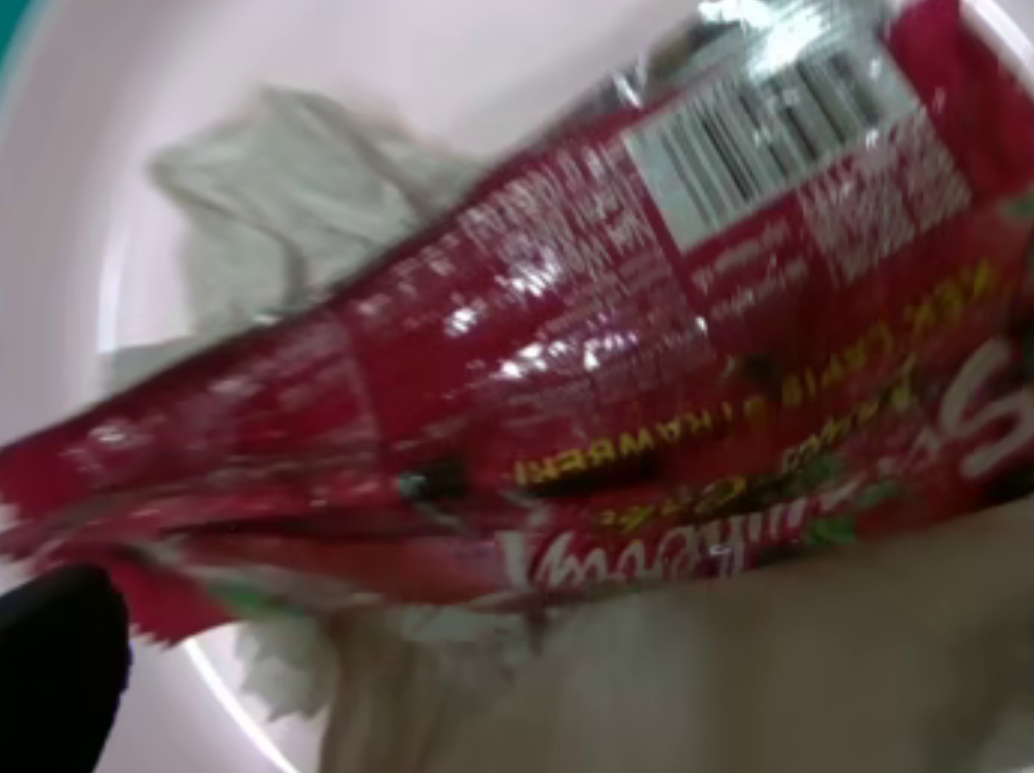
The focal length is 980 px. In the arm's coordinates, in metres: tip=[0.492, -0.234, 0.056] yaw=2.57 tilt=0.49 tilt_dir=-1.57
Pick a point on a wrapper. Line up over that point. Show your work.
Wrapper: at (786, 316)
Going straight down, the gripper lands at: (628, 558)
Error right in the picture ≈ 0.017 m
Error up in the picture ≈ 0.029 m
Picture right, in the arm's axes = (cos(yaw), sin(yaw)) = (cos(2.57), sin(2.57)) = (-0.841, 0.541)
Picture up, in the arm's axes = (-sin(yaw), cos(yaw)) = (-0.541, -0.841)
Move = error right × picture right + error up × picture up = 0.017 × (-0.841, 0.541) + 0.029 × (-0.541, -0.841) = (-0.030, -0.015) m
Target = tip + move = (0.492, -0.234) + (-0.030, -0.015) = (0.462, -0.249) m
Distance to move = √((-0.030)² + (-0.015)²) = 0.034 m
Already lined up (within 0.02 m)? 0.034 ≥ 0.02, so no
